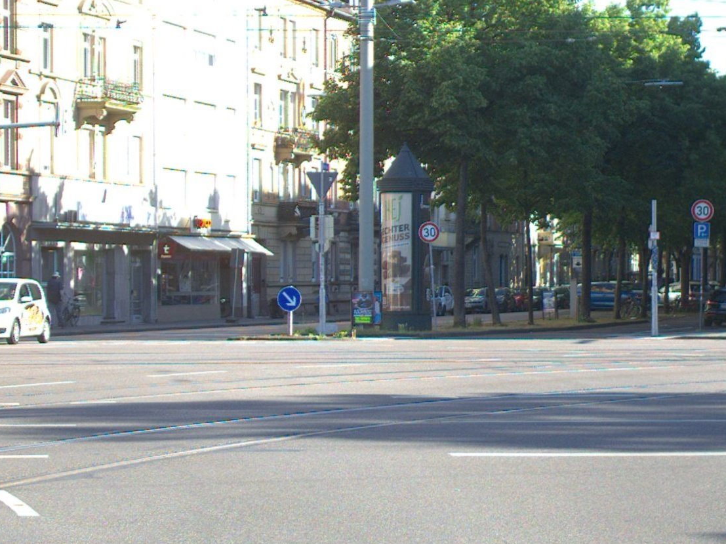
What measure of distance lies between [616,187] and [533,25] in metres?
9.57

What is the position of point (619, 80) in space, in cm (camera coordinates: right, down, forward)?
(785, -581, 6885)

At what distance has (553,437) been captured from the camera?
18.7 meters

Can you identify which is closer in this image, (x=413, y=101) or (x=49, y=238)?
(x=413, y=101)

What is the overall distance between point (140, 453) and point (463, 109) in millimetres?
51429

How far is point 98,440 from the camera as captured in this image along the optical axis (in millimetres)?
18104

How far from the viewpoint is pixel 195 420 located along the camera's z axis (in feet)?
66.7

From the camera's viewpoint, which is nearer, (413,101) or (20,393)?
(20,393)

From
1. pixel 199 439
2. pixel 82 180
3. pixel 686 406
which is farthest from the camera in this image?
pixel 82 180

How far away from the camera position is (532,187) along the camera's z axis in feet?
256

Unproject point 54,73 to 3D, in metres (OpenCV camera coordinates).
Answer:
(-10.55, -6.73, 76.92)

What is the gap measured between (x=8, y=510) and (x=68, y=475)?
218cm

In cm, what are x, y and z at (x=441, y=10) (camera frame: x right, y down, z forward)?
(233, -782, 6758)

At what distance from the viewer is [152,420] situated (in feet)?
66.9

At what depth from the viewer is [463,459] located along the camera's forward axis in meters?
16.6

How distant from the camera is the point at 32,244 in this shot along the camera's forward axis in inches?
2999

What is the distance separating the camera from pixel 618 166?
2951 inches

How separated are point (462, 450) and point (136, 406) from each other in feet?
18.6

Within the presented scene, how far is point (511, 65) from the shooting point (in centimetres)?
7001

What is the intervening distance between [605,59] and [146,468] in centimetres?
5496

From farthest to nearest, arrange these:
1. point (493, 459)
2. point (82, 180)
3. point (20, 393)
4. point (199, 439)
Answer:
1. point (82, 180)
2. point (20, 393)
3. point (199, 439)
4. point (493, 459)

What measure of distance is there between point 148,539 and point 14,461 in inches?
178
